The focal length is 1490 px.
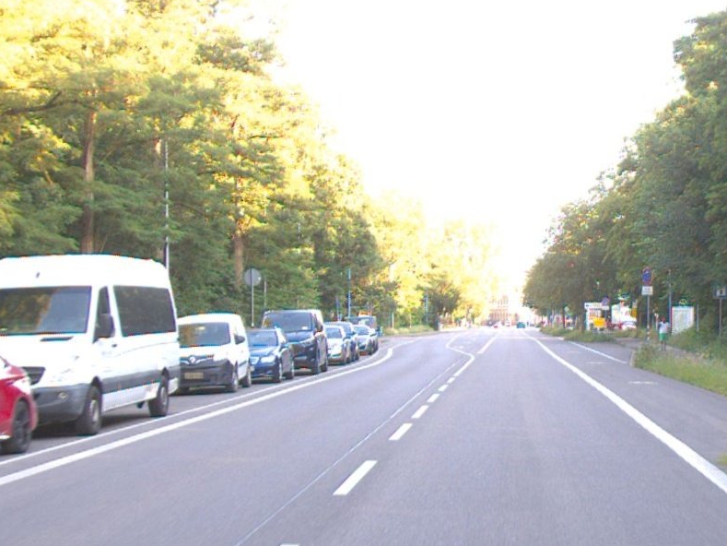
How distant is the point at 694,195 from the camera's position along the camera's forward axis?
66138mm

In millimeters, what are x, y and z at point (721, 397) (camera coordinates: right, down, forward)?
(6905, 2298, 28127)

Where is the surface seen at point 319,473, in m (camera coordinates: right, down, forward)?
(-0.40, 1.78, 13.99)

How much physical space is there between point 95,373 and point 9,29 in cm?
1736

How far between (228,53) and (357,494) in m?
55.3

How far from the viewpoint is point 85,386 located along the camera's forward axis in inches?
849

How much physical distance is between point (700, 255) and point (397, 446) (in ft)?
160

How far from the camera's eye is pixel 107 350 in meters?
22.6

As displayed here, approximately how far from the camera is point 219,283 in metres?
77.5

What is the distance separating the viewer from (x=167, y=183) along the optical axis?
179ft

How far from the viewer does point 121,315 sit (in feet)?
77.1

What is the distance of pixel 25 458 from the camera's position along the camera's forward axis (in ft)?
56.0

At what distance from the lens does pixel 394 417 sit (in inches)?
857

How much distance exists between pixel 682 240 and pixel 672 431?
50.0 meters

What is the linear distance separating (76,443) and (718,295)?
54.1 metres

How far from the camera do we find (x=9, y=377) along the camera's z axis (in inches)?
738

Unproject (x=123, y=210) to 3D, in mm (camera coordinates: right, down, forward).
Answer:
(-7848, -1934, 50681)
